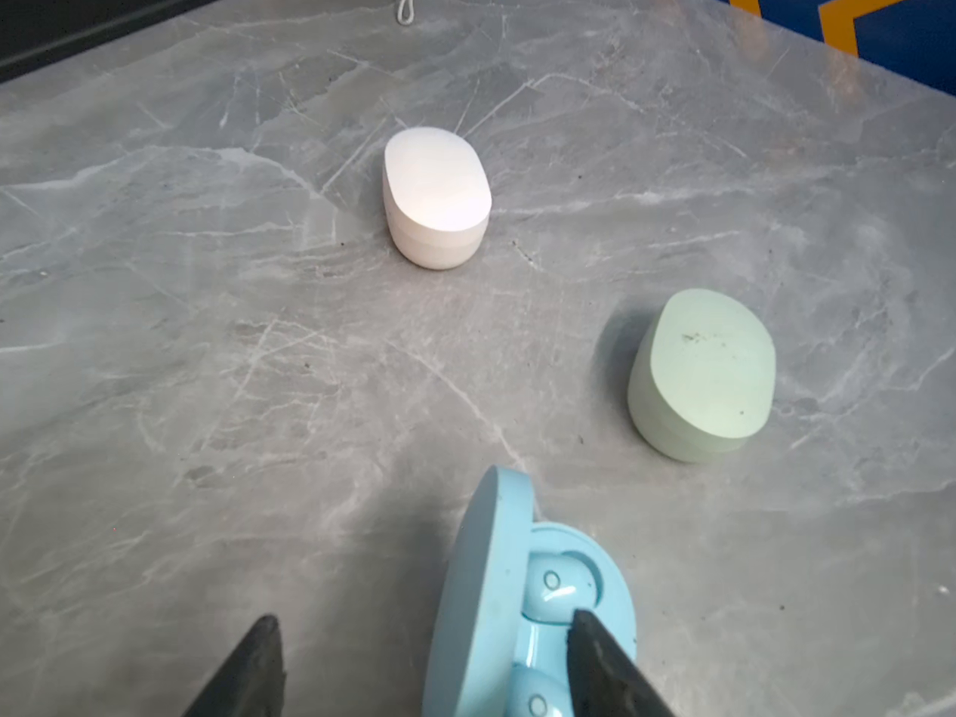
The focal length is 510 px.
how far left or right do the fingers have to go to be in line with the white charging case near 436,185
A rough figure will do. Tell me briefly. -> Roughly 7 mm right.
How far do I shift left or right to line up with the blue charging case near 486,638? A rough figure will do. Answer in a sentence. -> It's 12 mm right.
Please estimate how far the white charging case near 436,185 lies ahead of the gripper tips along its pointing axis. A rough figure will do. Answer in a sentence. -> The white charging case near 436,185 is 141 mm ahead.
vertical offset, wrist-cam image, gripper line to the white charging case near 436,185
A rough figure will do. Answer in a sentence. -> It's 53 mm up.
